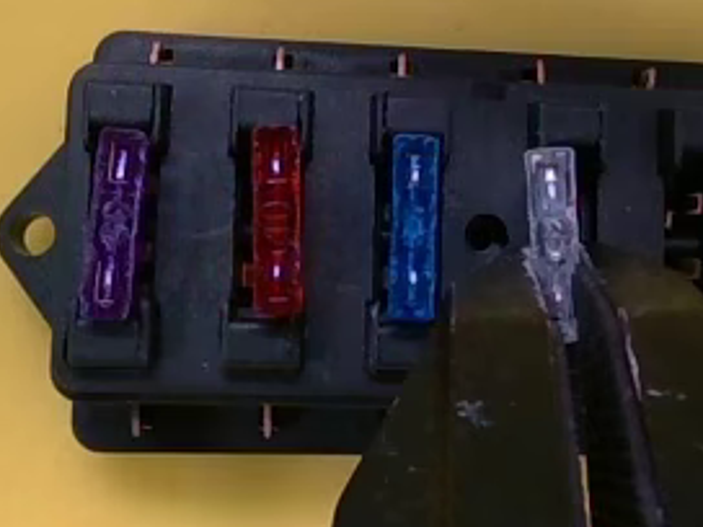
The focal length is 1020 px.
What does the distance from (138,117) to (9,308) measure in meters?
0.037

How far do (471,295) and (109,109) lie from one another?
0.045 m

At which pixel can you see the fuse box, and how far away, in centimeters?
(458, 254), 10.8 centimeters

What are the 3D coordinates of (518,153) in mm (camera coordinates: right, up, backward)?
(18, 12, -109)

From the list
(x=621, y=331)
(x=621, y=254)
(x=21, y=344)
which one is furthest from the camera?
(x=21, y=344)

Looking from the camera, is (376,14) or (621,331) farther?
(376,14)

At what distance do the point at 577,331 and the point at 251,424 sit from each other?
0.140ft

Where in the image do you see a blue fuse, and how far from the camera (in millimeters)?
(409, 226), 106 millimeters

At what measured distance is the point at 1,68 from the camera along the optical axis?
0.437 feet

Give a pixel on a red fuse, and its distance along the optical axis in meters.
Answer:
[275, 220], 0.105 meters

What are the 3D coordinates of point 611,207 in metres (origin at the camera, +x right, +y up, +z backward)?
(0.029, 0.006, -0.109)

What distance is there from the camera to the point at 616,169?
0.109 metres

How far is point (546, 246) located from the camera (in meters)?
0.103

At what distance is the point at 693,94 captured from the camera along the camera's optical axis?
0.360ft

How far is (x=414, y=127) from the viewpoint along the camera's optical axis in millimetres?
108

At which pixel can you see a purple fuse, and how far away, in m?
[120, 220], 0.106 m

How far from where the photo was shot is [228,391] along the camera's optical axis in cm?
10.9

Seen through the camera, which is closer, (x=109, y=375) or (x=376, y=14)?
(x=109, y=375)

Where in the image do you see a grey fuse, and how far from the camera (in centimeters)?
(546,220), 10.5 centimeters

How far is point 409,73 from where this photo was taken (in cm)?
12.4

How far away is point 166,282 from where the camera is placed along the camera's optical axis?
0.109m
